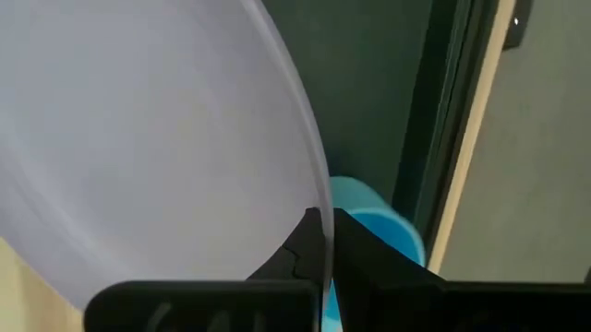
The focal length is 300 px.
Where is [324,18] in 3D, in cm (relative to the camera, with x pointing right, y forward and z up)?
(2.3, 24.4, 12.2)

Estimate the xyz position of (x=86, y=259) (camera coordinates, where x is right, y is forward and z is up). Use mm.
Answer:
(-145, 205, -63)

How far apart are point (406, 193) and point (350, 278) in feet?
0.751

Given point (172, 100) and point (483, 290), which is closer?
point (483, 290)

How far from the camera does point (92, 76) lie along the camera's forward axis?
0.159m

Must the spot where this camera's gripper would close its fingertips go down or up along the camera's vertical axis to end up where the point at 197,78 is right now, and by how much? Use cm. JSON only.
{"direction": "up", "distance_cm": 6.1}

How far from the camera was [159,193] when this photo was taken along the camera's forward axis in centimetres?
18.5

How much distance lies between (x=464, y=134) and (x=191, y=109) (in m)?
0.232

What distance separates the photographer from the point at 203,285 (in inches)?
1.40

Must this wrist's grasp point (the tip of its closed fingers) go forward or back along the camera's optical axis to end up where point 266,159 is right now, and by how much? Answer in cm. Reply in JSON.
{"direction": "forward", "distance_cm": 3.4}

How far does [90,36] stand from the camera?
146 millimetres

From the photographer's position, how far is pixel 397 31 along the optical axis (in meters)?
0.252

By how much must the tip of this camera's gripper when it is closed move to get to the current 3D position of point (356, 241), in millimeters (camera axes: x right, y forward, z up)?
(5, -31, 0)

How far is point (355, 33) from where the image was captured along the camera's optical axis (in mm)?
249

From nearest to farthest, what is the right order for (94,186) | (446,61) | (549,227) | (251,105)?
(251,105) < (94,186) < (446,61) < (549,227)

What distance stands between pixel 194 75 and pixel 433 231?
257 mm

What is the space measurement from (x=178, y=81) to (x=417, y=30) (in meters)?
0.207

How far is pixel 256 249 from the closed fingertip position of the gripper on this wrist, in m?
0.069

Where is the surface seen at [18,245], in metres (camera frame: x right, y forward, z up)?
(-0.179, 0.192, -0.050)

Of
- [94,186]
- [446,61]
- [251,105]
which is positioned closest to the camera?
[251,105]

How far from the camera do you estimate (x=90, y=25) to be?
0.465 ft

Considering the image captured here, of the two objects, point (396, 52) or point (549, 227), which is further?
point (549, 227)

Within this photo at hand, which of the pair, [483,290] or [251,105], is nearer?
[483,290]

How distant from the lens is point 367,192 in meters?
0.235

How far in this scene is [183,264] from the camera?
0.189 metres

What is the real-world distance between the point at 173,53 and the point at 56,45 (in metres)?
0.067

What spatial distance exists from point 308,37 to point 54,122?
0.188 meters
